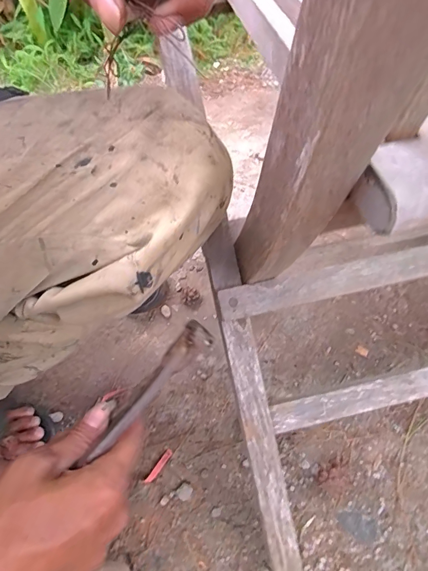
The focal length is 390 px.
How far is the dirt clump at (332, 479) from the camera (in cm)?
45.7
